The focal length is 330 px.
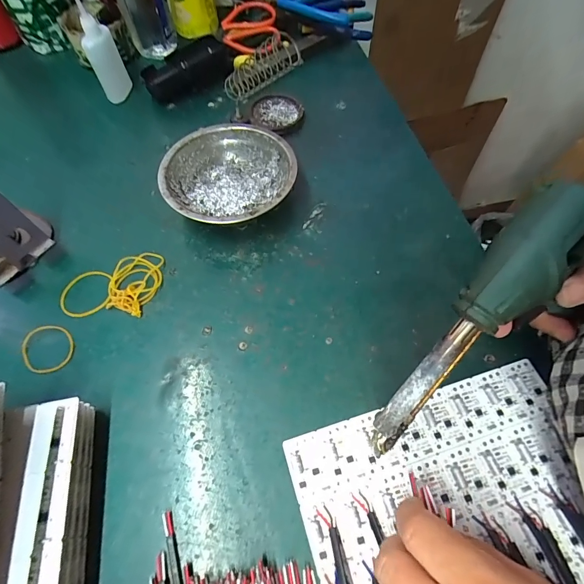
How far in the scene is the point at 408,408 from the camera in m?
0.196

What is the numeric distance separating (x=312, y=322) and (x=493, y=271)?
0.143 m

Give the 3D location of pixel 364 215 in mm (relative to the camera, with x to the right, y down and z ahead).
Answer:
(73, -77, 338)

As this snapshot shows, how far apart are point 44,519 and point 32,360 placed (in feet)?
0.408

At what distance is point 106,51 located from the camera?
1.236 ft

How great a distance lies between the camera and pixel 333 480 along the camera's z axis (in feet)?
0.750

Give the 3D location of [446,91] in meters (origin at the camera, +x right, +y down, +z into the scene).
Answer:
(0.315, -0.410, 0.684)

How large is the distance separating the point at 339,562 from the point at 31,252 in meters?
0.349

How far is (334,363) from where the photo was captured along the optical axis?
0.880 feet

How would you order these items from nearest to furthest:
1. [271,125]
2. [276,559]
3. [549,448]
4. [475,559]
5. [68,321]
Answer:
[475,559] < [276,559] < [549,448] < [68,321] < [271,125]

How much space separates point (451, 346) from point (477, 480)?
108mm

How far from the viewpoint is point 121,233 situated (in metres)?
0.329

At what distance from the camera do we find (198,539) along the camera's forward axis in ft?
0.704

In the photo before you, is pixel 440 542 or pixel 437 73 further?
pixel 437 73

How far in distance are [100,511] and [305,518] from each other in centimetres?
13.5

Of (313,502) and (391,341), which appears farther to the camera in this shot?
(391,341)

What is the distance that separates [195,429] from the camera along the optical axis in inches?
9.68

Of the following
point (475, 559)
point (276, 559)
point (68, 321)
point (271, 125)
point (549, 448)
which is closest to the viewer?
point (475, 559)

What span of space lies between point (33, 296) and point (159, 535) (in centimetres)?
23.0

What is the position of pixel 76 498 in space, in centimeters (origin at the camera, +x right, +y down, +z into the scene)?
(-13.7, 13.1, 21.2)

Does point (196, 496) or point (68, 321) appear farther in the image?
point (68, 321)

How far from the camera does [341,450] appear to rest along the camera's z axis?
0.238m

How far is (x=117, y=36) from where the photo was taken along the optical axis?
0.419m
